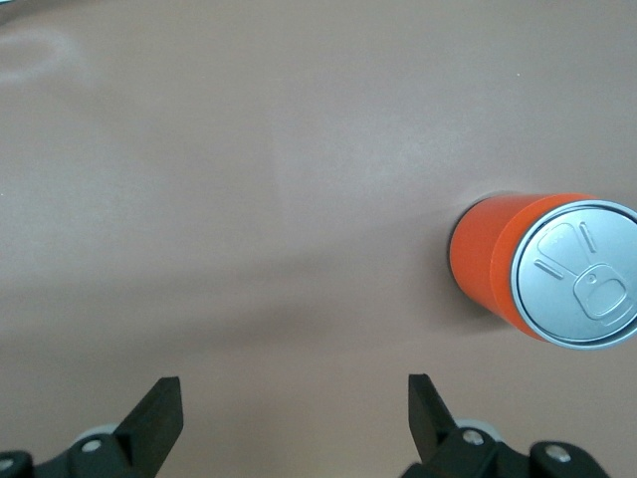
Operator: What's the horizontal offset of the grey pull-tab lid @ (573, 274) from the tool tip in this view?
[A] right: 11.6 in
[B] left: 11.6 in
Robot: A
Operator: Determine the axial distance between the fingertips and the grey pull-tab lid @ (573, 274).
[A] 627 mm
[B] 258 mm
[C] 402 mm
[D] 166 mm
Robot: B
